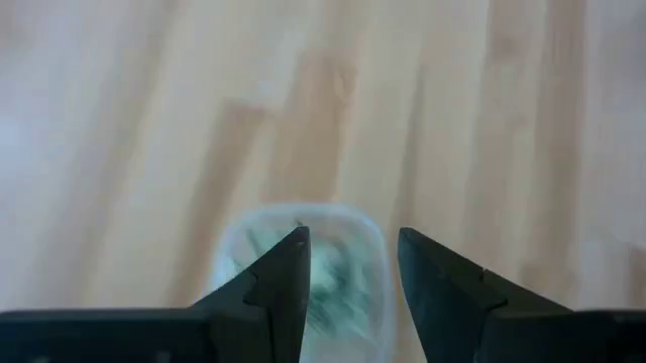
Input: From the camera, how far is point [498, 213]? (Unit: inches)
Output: Approximately 8.7 in.
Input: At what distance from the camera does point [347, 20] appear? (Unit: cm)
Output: I'd say 23.7 cm.
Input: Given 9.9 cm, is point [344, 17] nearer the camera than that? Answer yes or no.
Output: No.
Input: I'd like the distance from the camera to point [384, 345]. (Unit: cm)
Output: 20.3 cm.
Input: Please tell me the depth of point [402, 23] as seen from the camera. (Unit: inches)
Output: The camera is 9.4 in from point [402, 23].
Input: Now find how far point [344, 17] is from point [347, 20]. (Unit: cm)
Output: I'd say 0.3 cm.
